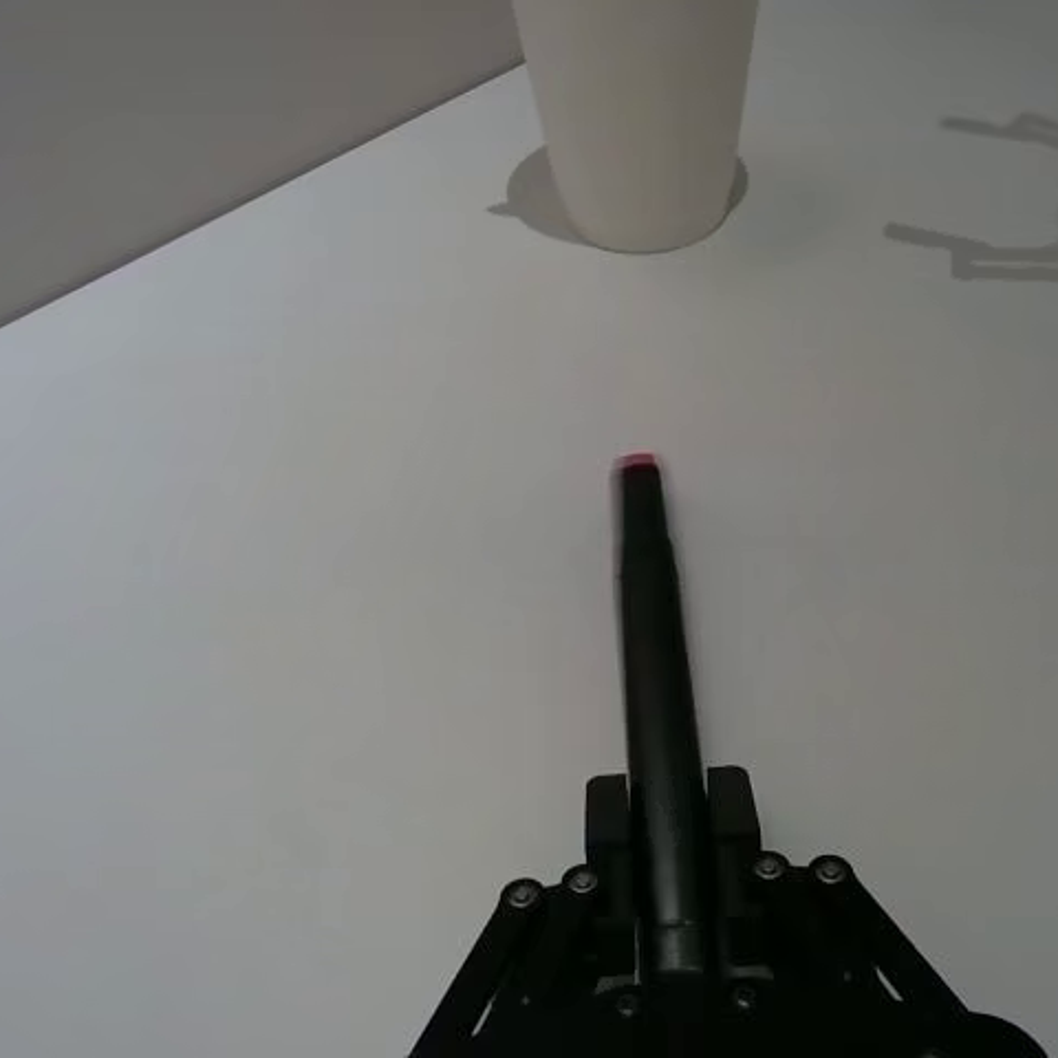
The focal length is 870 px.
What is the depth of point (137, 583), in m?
0.233
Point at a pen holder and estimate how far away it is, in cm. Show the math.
Position in the image: (633, 120)
Edges: (538, 117), (738, 130)
Size in pixels = sqrt((738 - 538)**2 + (130 - 117)**2) = 200 px
Real size ~ 6.7 cm
Depth = focal length * real size / size in pixels = 870 * 6.7 / 200 = 29.1 cm
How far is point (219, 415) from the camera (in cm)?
27.2
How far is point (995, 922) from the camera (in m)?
0.169
